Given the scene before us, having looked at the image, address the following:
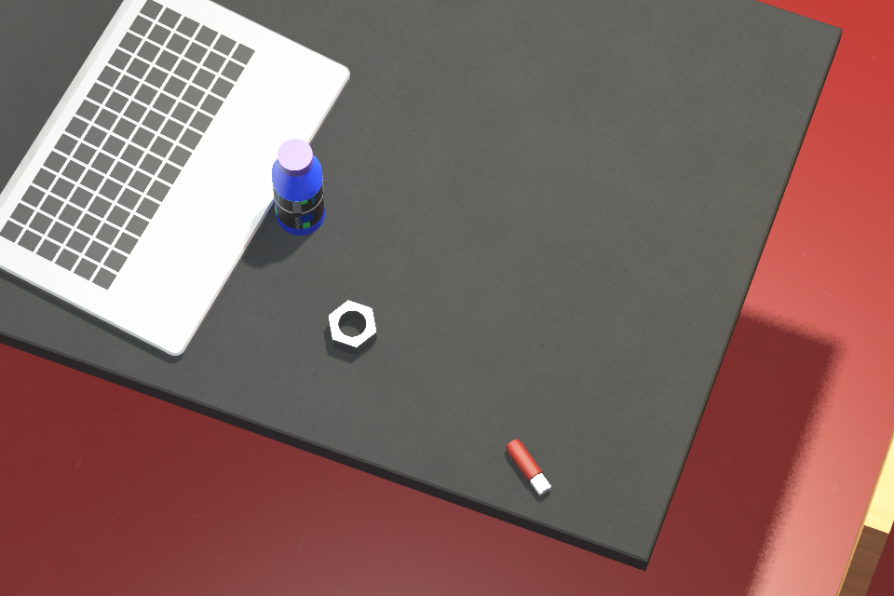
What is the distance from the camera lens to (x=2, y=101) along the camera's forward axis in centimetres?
308.5

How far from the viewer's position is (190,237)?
309.7 centimetres

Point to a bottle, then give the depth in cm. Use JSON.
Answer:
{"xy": [298, 188], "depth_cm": 302.2}

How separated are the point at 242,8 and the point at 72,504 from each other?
0.696m

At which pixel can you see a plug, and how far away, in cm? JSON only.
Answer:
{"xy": [527, 467], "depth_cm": 301.6}

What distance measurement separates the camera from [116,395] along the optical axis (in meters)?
3.702

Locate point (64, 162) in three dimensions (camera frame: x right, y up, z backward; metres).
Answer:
(-0.339, 0.120, -3.123)

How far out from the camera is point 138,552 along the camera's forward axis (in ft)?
11.935

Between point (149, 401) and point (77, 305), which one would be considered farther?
point (149, 401)

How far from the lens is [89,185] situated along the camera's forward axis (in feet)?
10.217

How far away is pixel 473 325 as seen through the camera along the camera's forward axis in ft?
10.103

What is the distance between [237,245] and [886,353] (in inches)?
35.72

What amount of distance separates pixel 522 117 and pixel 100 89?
1.244 ft

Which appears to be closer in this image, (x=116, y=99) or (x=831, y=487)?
(x=116, y=99)

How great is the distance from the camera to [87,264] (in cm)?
308.6

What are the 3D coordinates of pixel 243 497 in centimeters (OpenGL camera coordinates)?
(-21.2, -20.8, -366.0)

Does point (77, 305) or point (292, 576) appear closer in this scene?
point (77, 305)

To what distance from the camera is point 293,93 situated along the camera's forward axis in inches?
123.96

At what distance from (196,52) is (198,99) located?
0.151ft
